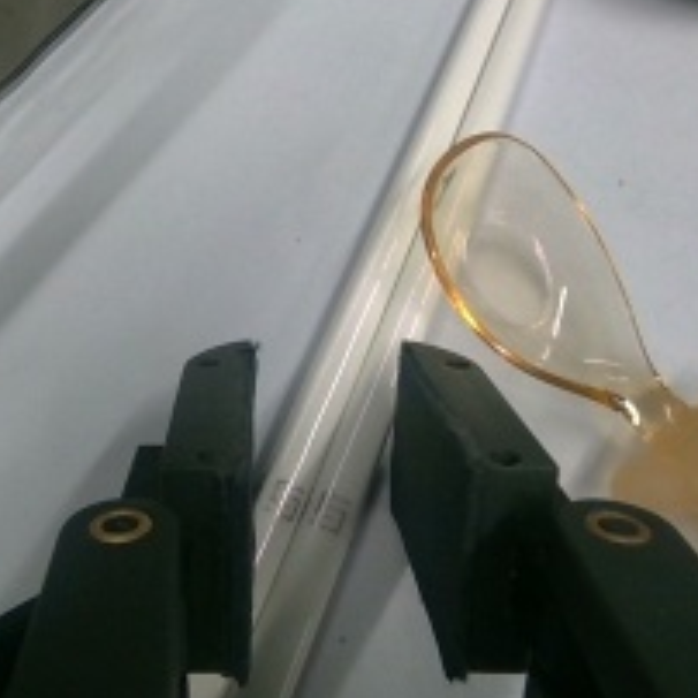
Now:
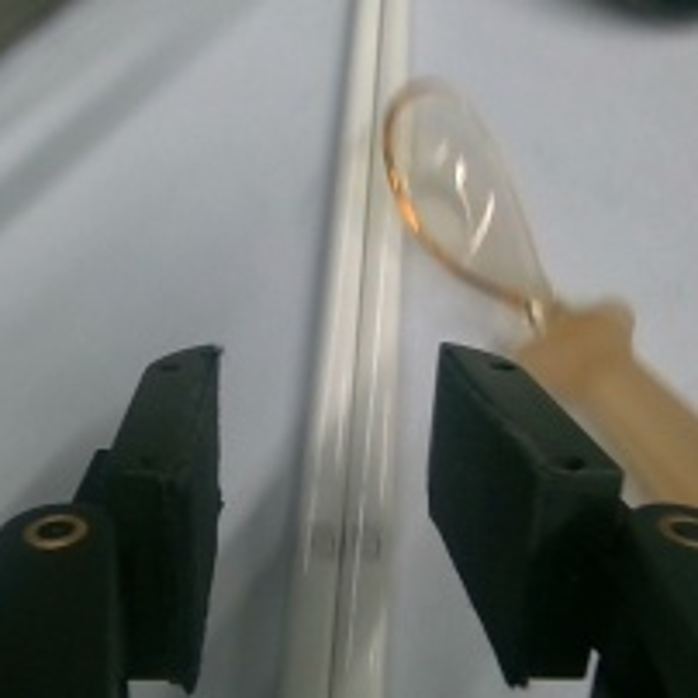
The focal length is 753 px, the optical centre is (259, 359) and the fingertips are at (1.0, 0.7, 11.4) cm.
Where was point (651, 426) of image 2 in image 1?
out of view
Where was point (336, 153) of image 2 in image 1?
[378, 207]
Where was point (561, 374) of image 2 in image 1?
[677, 492]
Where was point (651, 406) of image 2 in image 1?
out of view
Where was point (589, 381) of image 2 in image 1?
out of view
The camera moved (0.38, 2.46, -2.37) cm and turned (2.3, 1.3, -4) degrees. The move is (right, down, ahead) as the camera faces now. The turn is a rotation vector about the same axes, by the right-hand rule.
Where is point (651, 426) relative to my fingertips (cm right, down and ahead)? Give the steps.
In image 1: out of view, so can't triangulate
Estimated depth ~ 12.5 cm
Right of the camera = (x - centre x) * depth / focal length = (651 - 259) * 12.5 / 753 = 6.5 cm
Down from the camera = (y - centre y) * depth / focal length = (426 - 359) * 12.5 / 753 = 1.1 cm
Offset = (right, down, depth) - fingertips = (6.5, 1.1, 12.5) - (1.0, 0.7, 11.4) = (5.5, 0.4, 1.1) cm
Between the fingers? no
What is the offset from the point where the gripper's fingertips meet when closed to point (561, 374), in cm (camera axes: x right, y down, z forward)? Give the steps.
In image 1: (677, 492)
Lens distortion: small
With the camera's turn undone = (677, 492) rotated by (-2.3, -1.3, 4) degrees = (647, 550)
Disparity in y = 550 - 374 = 176 px
Pixels from centre = 550 - 359 = 191 px
Depth = (focal length * move down - pixels from centre * move ahead) / disparity = (753 * 2.46 - 191 * (-2.37)) / 176 = (1852.38 - (-452.67)) / 176 = 2305.05 / 176 = 13.1 cm
Right of the camera = (x - centre x) * depth / focal length = (561 - 259) * 13.1 / 753 = 5.3 cm
Down from the camera = (y - centre y) * depth / focal length = (374 - 359) * 13.1 / 753 = 0.3 cm
Offset = (right, down, depth) - fingertips = (5.3, 0.3, 13.1) - (1.0, 0.7, 11.4) = (4.3, -0.4, 1.7) cm
Between the fingers? no
